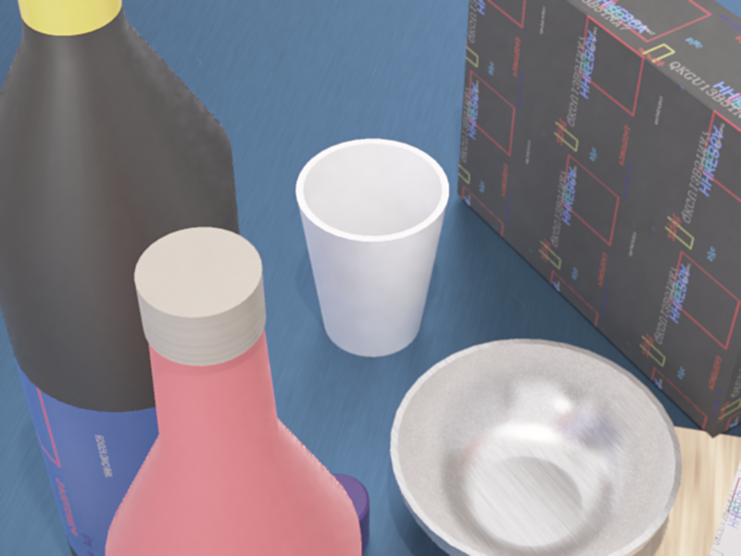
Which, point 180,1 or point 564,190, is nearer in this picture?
point 564,190

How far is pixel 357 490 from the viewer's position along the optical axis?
0.60 metres

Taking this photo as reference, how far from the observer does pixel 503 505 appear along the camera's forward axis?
0.62 meters

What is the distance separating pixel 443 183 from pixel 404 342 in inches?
3.69

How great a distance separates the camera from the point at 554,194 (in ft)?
2.27

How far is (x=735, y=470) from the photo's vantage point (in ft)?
2.11

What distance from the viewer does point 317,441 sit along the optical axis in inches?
25.93

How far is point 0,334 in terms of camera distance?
2.322ft

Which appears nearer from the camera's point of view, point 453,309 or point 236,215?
point 236,215

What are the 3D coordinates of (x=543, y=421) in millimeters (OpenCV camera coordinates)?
(84, 70, 652)

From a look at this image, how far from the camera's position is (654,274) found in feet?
2.11

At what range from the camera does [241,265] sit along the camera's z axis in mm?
319

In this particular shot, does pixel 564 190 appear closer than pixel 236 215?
No

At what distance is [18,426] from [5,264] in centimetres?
24.8

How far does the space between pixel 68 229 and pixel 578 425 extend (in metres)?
0.31

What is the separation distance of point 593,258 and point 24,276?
0.34m

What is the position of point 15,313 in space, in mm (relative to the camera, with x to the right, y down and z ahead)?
(-121, 12, 455)
